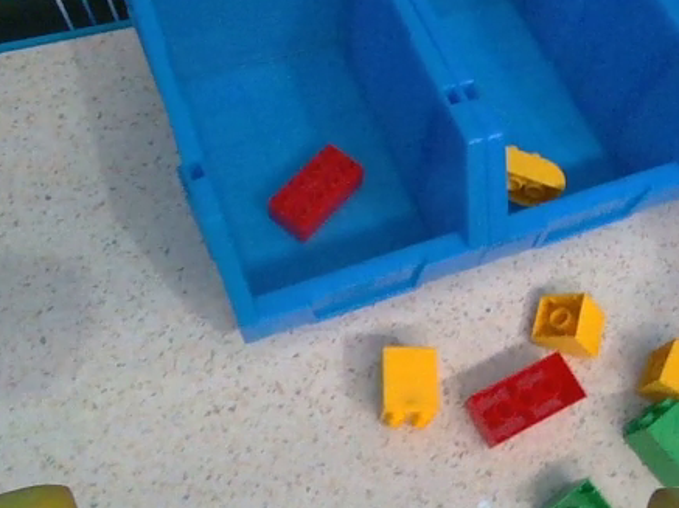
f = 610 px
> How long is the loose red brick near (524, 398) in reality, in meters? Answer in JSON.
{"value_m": 0.067}
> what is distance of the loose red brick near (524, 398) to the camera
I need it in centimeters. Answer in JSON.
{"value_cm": 35.7}
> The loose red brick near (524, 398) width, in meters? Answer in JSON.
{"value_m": 0.031}
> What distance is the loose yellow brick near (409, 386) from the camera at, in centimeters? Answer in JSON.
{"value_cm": 34.7}
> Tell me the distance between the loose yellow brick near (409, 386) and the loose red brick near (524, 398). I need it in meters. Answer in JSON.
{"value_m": 0.070}
